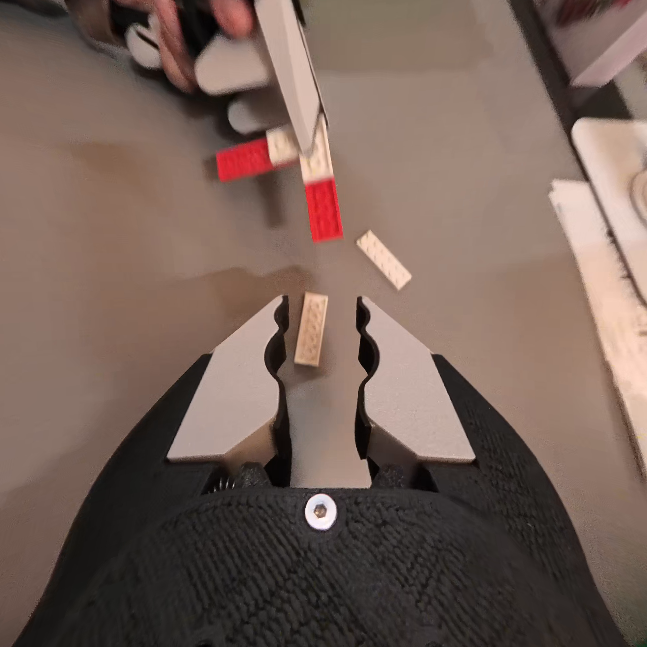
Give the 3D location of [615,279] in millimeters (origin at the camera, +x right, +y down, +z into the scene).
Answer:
(282, -42, 262)

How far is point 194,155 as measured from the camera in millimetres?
195

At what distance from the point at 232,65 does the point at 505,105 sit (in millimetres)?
293

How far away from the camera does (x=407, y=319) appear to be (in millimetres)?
204

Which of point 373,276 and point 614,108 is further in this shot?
point 614,108

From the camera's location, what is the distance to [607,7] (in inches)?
10.97

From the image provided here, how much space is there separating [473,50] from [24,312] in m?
0.46

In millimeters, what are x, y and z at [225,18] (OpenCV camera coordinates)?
(-48, -148, 131)

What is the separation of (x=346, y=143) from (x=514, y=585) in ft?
0.88

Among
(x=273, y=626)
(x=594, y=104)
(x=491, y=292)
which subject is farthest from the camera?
(x=594, y=104)

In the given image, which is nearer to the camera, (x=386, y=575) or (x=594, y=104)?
(x=386, y=575)

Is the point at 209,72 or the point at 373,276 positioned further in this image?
the point at 373,276

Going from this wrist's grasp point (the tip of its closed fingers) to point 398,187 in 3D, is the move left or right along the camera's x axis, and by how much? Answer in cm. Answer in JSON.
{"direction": "right", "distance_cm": 6.4}

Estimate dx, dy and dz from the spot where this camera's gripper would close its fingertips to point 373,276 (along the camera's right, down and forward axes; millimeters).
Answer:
(38, -22, 53)

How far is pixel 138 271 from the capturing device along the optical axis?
0.557 feet

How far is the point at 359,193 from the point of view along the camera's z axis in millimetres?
220

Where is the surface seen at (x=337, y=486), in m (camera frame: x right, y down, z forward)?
(0.009, 0.101, 0.168)

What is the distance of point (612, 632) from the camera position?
4.0 cm

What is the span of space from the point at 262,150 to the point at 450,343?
0.18 metres

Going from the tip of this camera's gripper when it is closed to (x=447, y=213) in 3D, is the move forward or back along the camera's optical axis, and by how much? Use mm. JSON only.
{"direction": "forward", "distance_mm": 82}

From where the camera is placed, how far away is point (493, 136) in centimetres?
27.0

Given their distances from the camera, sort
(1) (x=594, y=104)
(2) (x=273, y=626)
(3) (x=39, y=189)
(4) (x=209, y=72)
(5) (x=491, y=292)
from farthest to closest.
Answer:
(1) (x=594, y=104)
(5) (x=491, y=292)
(3) (x=39, y=189)
(4) (x=209, y=72)
(2) (x=273, y=626)

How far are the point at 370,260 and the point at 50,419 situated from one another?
21.7cm

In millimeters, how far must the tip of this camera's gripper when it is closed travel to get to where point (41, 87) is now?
239

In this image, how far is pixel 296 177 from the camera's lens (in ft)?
0.69

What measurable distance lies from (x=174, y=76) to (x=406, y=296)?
0.21m

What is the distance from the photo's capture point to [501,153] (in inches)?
10.51
